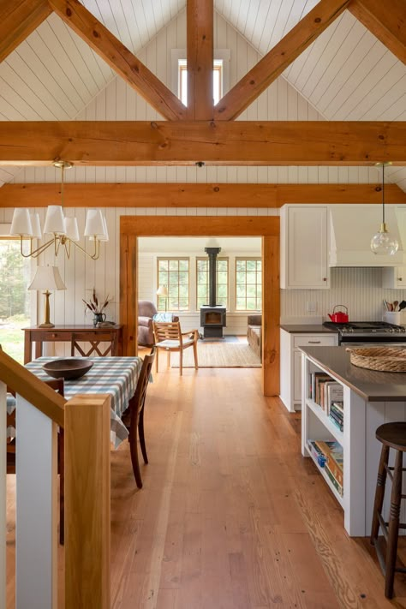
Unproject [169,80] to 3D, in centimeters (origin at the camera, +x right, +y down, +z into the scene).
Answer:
(-40, -266, 484)

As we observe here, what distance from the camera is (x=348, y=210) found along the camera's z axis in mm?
4590

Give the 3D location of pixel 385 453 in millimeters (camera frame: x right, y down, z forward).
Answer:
(902, 735, 2012)

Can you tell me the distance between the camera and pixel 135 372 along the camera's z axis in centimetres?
331

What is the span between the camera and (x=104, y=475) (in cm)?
88

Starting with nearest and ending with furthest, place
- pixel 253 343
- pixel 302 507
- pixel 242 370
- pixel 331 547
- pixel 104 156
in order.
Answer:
pixel 331 547 → pixel 302 507 → pixel 104 156 → pixel 242 370 → pixel 253 343

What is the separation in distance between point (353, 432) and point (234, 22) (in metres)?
4.72

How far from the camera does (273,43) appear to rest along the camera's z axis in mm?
4438

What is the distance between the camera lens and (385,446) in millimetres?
2006

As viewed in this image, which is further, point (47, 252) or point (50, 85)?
point (47, 252)

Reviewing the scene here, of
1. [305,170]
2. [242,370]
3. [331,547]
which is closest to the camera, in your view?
[331,547]

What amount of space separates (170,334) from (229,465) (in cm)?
349

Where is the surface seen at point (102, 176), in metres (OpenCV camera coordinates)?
(-1.22, -1.56, 4.94)

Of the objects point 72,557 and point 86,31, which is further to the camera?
point 86,31

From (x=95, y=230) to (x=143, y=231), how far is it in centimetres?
164

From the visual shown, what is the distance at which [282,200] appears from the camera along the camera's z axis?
495 cm

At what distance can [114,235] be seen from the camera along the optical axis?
4.99 m

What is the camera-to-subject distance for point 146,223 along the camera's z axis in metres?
4.95

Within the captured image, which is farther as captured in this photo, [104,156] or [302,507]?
[104,156]

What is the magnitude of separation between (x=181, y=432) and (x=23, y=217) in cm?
228

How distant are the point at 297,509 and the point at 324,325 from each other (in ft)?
8.70

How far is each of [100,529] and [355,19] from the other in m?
4.07

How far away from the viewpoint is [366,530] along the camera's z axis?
2.20 meters
